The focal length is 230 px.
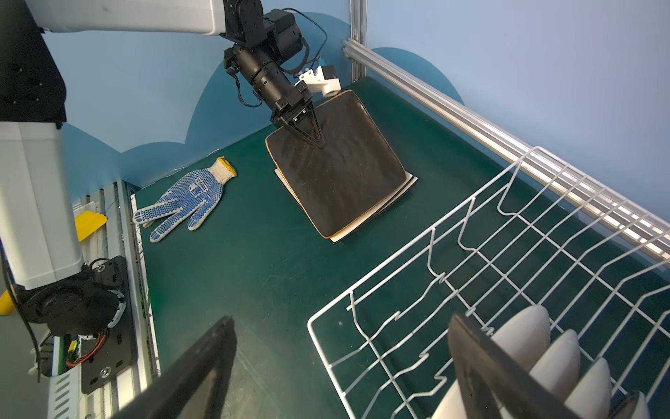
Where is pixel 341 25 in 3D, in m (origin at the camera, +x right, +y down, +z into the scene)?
(0.013, -0.442, 0.667)

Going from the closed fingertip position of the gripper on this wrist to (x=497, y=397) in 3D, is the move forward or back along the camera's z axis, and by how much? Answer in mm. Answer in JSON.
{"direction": "back", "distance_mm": 26}

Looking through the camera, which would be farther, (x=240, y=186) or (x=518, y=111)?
(x=240, y=186)

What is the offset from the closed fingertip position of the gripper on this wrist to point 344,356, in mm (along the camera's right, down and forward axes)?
(13, 178, 253)

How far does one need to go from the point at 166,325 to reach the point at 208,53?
1.715ft

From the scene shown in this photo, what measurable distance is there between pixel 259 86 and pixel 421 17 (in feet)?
1.327

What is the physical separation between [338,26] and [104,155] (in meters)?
0.663

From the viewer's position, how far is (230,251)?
45.9 centimetres

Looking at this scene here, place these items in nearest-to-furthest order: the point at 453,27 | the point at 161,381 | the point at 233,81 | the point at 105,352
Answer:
the point at 161,381, the point at 105,352, the point at 453,27, the point at 233,81

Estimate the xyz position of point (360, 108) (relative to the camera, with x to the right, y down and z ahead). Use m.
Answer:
(0.047, -0.151, 0.458)

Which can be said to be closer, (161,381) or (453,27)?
(161,381)

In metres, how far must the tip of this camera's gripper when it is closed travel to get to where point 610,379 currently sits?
0.253

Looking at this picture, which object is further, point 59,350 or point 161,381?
point 59,350

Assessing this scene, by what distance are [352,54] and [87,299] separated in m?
0.760

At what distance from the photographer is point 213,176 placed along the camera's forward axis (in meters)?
0.560

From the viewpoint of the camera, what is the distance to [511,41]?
1.339ft

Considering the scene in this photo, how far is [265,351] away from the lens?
1.185ft

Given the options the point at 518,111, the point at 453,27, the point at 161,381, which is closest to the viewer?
the point at 161,381

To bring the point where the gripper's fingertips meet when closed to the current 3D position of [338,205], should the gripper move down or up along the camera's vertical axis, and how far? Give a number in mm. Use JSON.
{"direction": "up", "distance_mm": 26}

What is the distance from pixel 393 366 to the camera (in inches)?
13.13

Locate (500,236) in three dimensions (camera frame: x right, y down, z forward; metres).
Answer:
(0.293, 0.076, 0.418)

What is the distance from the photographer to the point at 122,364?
14.04 inches

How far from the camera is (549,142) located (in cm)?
43.1

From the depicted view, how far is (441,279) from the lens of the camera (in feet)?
1.274

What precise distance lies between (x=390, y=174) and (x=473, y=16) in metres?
0.316

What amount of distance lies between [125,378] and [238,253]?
0.225 meters

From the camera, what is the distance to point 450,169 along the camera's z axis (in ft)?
1.686
